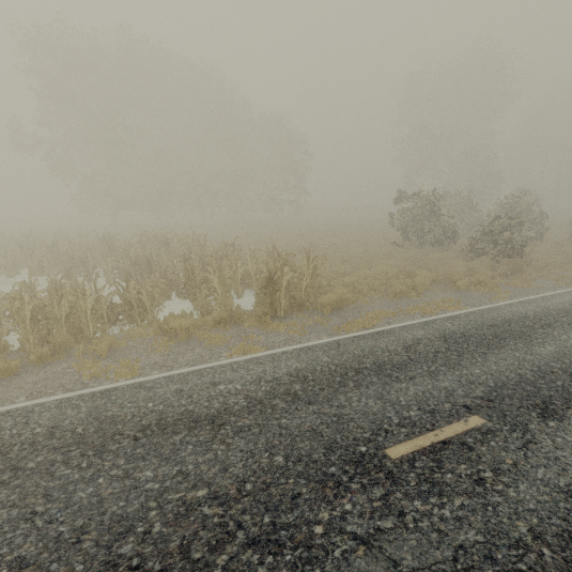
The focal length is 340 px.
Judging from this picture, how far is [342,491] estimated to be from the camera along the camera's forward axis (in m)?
3.89

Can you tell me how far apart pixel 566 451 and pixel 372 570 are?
128 inches

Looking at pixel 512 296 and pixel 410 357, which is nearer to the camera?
pixel 410 357

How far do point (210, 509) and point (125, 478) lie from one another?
1.19m

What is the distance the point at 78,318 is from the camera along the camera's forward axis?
840 cm

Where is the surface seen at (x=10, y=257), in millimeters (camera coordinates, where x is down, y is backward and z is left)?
(-1405, -16203, 13567)

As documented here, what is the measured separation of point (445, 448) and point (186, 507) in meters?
3.33

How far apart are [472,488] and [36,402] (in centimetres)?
665

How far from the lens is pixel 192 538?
330 centimetres

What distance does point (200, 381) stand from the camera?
20.7 feet

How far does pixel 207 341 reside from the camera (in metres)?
8.30

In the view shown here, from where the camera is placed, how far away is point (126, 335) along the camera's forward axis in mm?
8891

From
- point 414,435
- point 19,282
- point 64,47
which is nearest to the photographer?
point 414,435

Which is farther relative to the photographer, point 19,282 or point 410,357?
point 19,282

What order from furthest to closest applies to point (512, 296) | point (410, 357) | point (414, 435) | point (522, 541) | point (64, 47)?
point (64, 47)
point (512, 296)
point (410, 357)
point (414, 435)
point (522, 541)

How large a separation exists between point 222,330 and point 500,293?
9843 mm

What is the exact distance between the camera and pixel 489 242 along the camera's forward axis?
17.5 meters

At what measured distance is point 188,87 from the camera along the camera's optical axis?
110 feet

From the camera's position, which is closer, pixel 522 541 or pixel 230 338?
pixel 522 541

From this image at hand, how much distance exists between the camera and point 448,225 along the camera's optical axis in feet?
65.1

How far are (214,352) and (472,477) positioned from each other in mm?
5472
